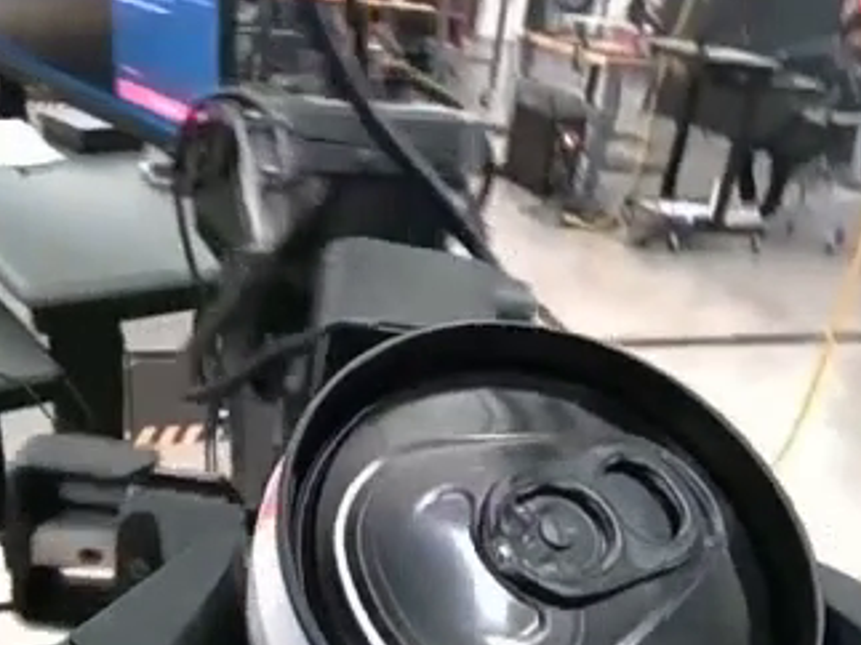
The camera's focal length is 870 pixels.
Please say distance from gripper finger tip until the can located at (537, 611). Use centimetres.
Roughly 2.8 cm.
